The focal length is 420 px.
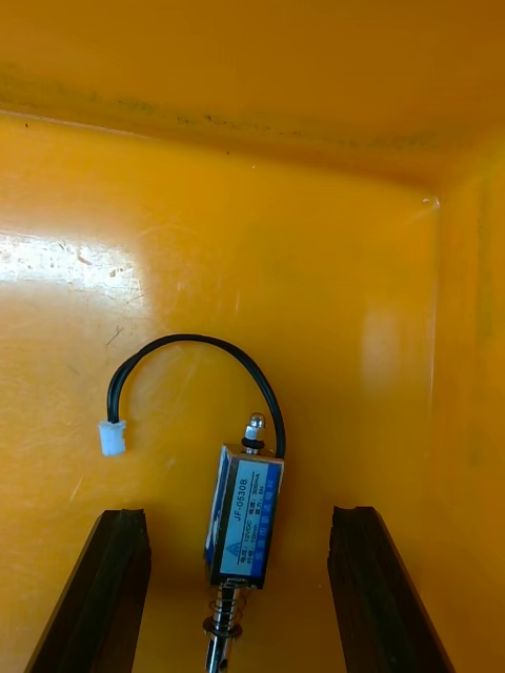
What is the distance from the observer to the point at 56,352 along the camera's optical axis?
108 millimetres

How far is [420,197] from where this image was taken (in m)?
0.13

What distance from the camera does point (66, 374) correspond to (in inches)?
4.27

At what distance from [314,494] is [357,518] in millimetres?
23

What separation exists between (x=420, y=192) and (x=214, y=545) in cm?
11.8

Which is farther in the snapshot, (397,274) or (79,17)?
(397,274)

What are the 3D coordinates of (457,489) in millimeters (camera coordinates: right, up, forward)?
(58, -44, 111)

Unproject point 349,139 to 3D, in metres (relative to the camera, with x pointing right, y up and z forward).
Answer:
(0.030, 0.052, 0.113)

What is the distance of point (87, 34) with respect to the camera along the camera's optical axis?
89 millimetres

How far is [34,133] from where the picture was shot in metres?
0.11

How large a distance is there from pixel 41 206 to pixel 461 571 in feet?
0.48

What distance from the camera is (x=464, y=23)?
3.12 inches

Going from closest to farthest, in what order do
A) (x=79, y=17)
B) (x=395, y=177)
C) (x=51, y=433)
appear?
(x=79, y=17) < (x=51, y=433) < (x=395, y=177)

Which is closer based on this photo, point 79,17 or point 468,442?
point 79,17

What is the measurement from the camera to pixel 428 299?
12.8cm

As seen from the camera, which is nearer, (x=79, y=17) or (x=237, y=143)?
(x=79, y=17)

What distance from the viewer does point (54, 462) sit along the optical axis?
106 millimetres

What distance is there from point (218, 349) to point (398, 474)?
65 mm

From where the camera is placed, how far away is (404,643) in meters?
0.07

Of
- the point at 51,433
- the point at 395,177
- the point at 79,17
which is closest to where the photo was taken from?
the point at 79,17

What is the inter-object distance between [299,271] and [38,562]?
4.07 inches

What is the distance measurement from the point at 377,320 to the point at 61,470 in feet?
0.32

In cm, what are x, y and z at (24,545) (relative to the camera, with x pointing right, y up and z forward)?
(-5.5, -5.5, 10.3)
